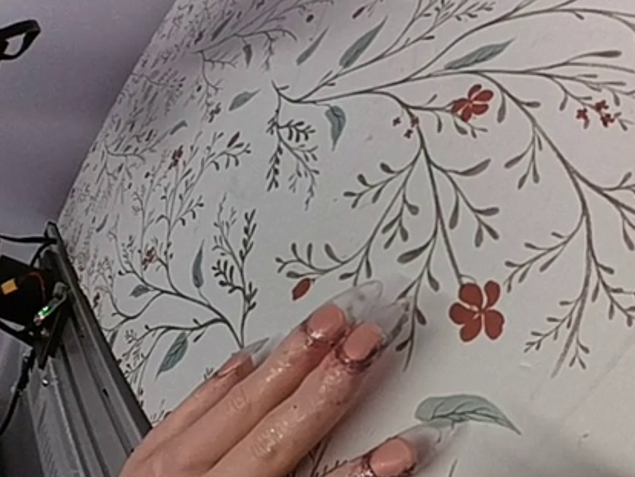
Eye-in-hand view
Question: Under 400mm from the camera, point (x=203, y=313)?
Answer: Yes

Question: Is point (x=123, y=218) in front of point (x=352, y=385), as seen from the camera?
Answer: No

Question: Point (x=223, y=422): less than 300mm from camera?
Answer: Yes

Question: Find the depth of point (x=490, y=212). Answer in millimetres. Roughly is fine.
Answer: 145mm

